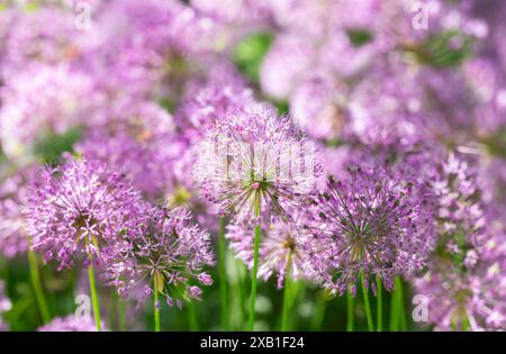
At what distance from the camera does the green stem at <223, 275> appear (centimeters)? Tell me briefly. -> It's about 82.6 cm away.
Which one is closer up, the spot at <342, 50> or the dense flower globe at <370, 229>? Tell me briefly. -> That's the dense flower globe at <370, 229>.
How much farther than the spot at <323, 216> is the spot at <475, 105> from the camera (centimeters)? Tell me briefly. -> Depth difference is 38.5 cm.
